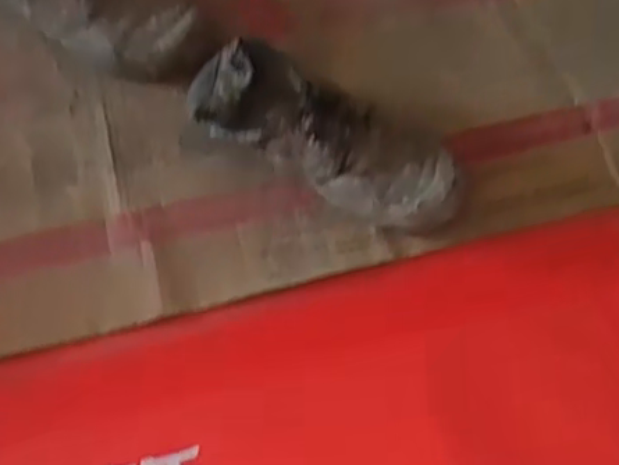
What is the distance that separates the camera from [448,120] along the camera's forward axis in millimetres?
750

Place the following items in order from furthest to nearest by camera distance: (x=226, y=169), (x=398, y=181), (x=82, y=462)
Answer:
(x=226, y=169)
(x=398, y=181)
(x=82, y=462)

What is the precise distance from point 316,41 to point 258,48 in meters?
0.09

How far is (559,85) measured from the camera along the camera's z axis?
29.36 inches

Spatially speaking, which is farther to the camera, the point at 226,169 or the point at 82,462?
the point at 226,169

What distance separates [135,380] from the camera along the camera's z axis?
23.93 inches

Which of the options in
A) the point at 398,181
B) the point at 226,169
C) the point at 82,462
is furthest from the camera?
the point at 226,169

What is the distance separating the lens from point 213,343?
0.62m

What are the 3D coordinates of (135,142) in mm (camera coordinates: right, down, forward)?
(-160, -82, 726)

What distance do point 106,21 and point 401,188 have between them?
0.32m

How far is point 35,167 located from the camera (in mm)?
710

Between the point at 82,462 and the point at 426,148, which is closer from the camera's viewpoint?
the point at 82,462

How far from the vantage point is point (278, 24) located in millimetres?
761

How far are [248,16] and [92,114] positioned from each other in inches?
6.83

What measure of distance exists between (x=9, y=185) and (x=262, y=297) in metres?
0.25

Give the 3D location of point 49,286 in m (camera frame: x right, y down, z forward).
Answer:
(-0.215, 0.044, 0.652)

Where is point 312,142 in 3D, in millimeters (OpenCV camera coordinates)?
(2, -72, 636)

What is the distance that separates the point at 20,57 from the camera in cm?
76.3

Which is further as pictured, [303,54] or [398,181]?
[303,54]

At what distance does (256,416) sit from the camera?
58.9 cm

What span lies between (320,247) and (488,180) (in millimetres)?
158

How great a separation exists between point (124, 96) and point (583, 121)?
0.42 m

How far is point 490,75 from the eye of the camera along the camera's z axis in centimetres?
76.2
